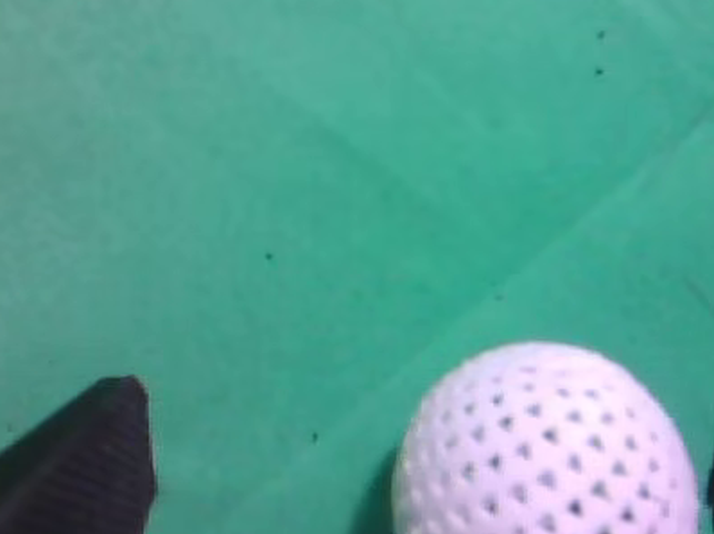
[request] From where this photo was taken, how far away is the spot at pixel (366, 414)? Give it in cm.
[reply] It's about 14.0 cm away.
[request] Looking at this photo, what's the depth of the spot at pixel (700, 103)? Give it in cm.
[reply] It's 14.6 cm away.
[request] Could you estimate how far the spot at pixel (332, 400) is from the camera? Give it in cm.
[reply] It's about 13.9 cm away.
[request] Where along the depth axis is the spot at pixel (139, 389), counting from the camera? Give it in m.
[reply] 0.117 m, roughly.
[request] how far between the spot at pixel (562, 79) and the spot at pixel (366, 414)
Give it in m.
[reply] ~0.063 m
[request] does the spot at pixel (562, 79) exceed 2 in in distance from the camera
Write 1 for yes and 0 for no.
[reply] 1
